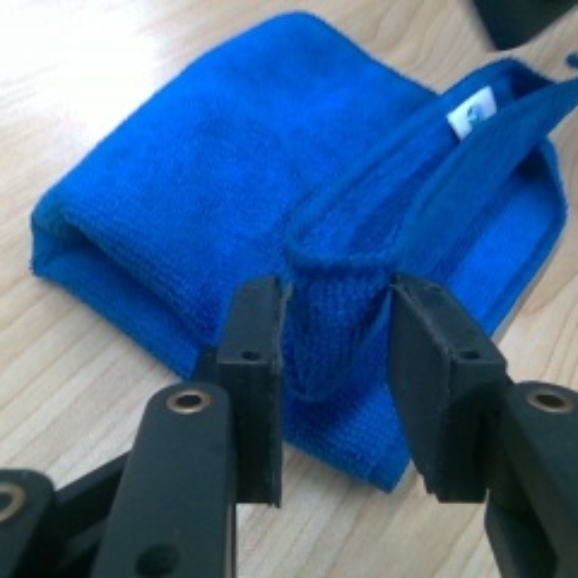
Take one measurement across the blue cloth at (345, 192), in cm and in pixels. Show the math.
True span ≈ 13.0 cm
Endpoints: (175, 80), (512, 303)
Span in pixels = sqrt((512 - 175)^2 + (303 - 80)^2) = 404 px
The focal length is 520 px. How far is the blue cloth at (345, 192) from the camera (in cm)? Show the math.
Distance from the camera = focal length * true span / span in pixels = 520 * 13.0 / 404 = 16.7 cm
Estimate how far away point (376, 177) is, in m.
0.141
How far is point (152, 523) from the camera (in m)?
0.051
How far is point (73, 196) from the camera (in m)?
0.136
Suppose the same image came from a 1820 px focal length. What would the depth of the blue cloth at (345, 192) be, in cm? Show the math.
Distance from the camera = focal length * true span / span in pixels = 1820 * 13.0 / 404 = 58.6 cm
